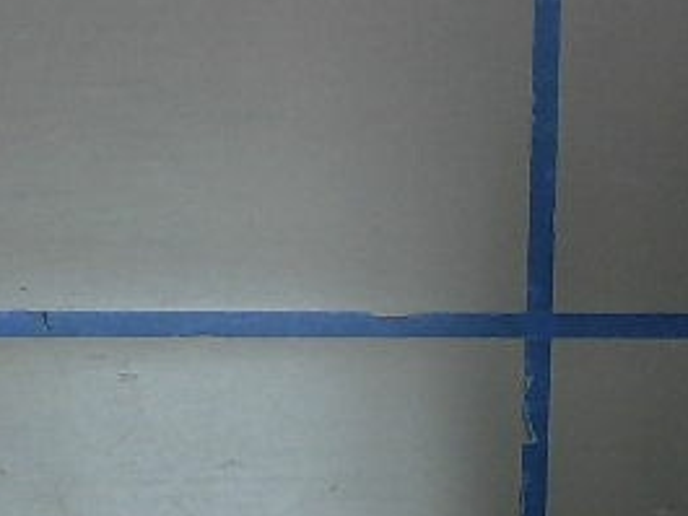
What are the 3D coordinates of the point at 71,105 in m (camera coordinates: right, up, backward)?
(-0.102, 0.057, -0.464)

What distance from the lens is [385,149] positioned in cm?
46.0

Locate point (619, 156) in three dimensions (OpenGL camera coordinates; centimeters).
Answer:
(10.4, 3.8, -45.7)

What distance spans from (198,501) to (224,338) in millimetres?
66

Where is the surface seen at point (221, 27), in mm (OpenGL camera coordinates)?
(-45, 85, -460)

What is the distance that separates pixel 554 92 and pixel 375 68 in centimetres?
6.7

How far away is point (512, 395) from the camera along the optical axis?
18.21 inches

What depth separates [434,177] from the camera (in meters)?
0.459

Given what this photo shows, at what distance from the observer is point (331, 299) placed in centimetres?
46.4

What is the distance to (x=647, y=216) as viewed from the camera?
45.7cm

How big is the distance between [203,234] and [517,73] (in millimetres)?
133

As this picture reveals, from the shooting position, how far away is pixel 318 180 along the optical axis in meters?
0.461

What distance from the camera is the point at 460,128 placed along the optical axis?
45.8 cm

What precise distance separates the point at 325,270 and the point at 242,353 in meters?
0.046

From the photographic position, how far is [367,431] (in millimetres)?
466

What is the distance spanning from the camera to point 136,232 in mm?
465

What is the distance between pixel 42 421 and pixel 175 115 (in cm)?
13.0

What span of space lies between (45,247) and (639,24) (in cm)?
23.9
